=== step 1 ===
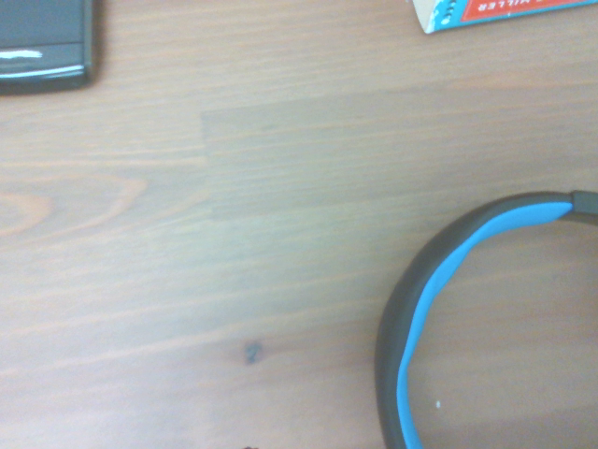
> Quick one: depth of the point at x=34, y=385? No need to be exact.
Around 23cm.
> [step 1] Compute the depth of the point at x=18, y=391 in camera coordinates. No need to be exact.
23cm, roughly.
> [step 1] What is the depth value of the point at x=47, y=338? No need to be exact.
I'd say 24cm.
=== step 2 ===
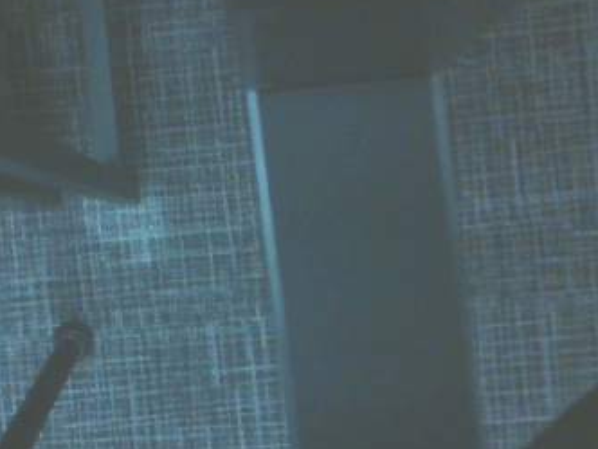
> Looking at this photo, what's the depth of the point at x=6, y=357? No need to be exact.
89cm or so.
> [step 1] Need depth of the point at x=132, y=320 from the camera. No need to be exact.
I'd say 24cm.
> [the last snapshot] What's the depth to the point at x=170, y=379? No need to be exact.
90cm or so.
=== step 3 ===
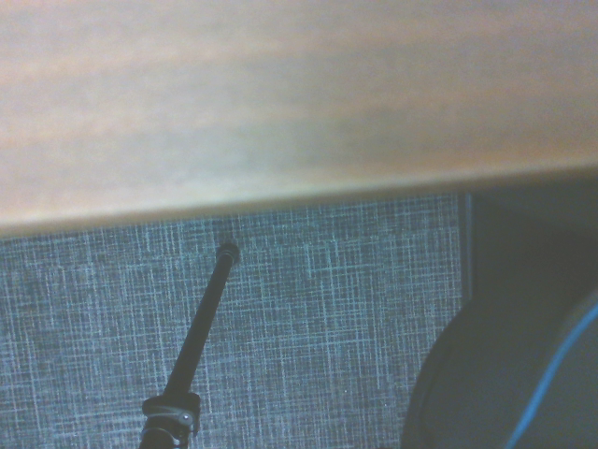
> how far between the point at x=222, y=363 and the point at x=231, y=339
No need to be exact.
That's roughly 4cm.
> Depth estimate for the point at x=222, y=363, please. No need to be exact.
84cm, roughly.
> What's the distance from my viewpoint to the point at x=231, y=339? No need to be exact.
About 83cm from the camera.
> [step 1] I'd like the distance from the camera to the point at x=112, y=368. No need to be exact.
23cm.
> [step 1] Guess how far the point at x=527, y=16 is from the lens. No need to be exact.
Maybe 28cm.
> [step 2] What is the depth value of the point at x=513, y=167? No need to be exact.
Depth: 92cm.
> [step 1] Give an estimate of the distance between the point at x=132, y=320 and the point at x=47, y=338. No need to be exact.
approx 3cm
